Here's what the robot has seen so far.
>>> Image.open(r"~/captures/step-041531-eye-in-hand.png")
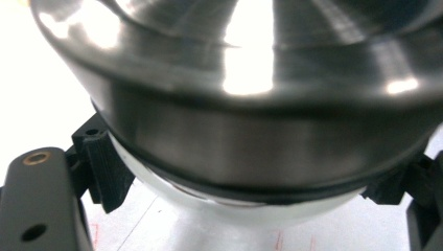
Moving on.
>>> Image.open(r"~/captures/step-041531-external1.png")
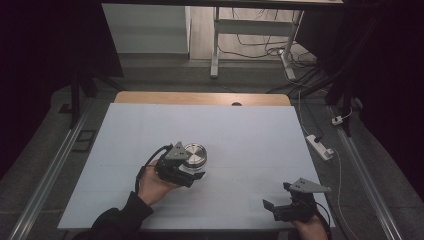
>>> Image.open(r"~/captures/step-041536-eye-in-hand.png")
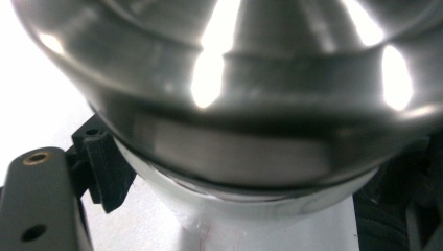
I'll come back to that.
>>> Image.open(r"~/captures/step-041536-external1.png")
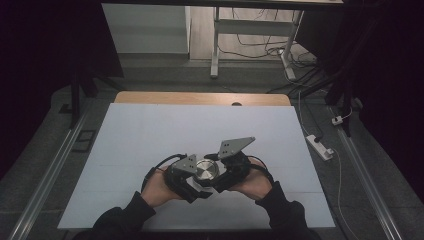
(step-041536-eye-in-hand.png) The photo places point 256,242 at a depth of 15.3 cm.
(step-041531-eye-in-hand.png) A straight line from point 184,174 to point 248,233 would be 11.6 cm long.
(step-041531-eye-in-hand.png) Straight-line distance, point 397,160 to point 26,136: 26.1 cm.
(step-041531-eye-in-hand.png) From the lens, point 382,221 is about 16.7 cm away.
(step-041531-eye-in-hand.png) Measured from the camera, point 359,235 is 16.2 cm away.
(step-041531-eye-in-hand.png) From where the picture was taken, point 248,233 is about 16.1 cm away.
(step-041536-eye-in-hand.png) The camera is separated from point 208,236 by 14.8 cm.
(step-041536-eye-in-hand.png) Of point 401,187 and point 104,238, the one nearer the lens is point 401,187.
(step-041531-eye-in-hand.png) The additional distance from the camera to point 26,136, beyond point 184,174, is 13.0 cm.
